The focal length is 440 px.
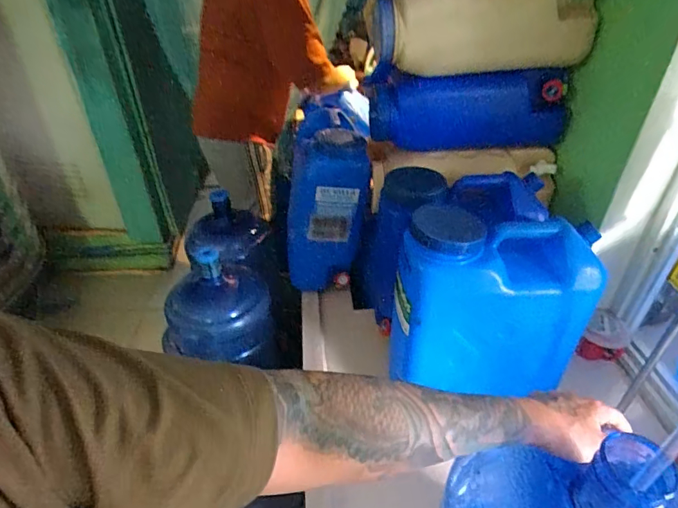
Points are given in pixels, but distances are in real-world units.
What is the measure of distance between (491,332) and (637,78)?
651 mm

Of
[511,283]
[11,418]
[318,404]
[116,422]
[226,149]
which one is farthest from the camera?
[226,149]

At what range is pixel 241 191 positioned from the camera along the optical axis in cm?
140.1

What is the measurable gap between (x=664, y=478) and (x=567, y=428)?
0.091 meters

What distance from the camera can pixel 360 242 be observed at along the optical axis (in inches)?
41.41

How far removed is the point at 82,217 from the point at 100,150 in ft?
1.169

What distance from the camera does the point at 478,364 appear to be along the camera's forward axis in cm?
78.4

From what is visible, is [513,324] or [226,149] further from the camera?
[226,149]

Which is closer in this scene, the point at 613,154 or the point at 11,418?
the point at 11,418

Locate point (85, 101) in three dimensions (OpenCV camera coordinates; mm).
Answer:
(-972, -587, 1686)

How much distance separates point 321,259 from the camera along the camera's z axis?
109.5cm

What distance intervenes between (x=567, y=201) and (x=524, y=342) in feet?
1.637

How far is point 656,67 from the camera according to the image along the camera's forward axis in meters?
0.912

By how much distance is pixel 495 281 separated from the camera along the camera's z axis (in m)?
0.701

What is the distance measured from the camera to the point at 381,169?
1.003 m

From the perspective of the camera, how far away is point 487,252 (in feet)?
2.316

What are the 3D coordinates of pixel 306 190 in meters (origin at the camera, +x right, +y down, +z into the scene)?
(-0.073, -0.143, 0.993)

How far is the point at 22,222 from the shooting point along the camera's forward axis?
60.32 inches

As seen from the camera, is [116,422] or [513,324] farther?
[513,324]

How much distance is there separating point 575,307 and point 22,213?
171.3cm

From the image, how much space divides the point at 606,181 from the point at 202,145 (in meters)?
1.125

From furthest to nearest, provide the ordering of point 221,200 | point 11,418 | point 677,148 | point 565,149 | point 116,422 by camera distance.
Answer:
point 221,200 → point 565,149 → point 677,148 → point 116,422 → point 11,418

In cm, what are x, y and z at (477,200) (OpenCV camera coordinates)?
(28.3, -10.8, 89.5)
